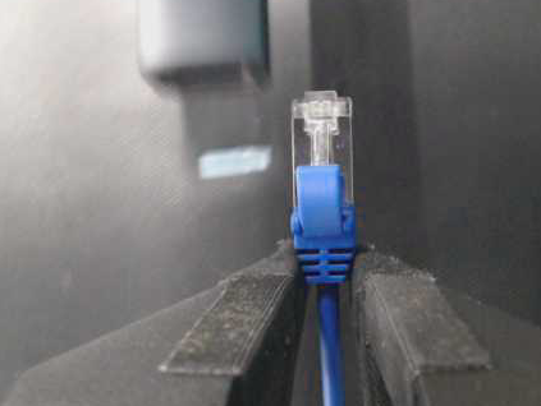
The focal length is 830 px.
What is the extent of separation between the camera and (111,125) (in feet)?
0.733

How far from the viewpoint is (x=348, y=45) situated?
221mm

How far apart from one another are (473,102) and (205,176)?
72mm

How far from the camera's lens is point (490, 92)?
0.214 metres

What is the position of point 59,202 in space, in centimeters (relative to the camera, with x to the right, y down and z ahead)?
(-5.5, 0.0, 22.0)

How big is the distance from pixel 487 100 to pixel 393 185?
0.110 feet

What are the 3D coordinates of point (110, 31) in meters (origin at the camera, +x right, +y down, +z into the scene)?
(-0.043, -0.046, 0.230)

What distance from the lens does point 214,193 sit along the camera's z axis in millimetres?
216

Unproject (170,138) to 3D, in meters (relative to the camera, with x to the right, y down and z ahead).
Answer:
(-0.026, -0.017, 0.221)

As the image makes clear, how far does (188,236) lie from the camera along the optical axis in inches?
8.43

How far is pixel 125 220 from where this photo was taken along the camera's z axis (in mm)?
217

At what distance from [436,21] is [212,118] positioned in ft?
0.212

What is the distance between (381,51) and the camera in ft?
0.722

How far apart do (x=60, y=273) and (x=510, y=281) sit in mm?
114

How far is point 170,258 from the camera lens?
0.700ft

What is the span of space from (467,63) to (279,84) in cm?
5.0

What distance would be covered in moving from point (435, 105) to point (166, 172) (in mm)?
72

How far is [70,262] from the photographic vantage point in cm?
21.6
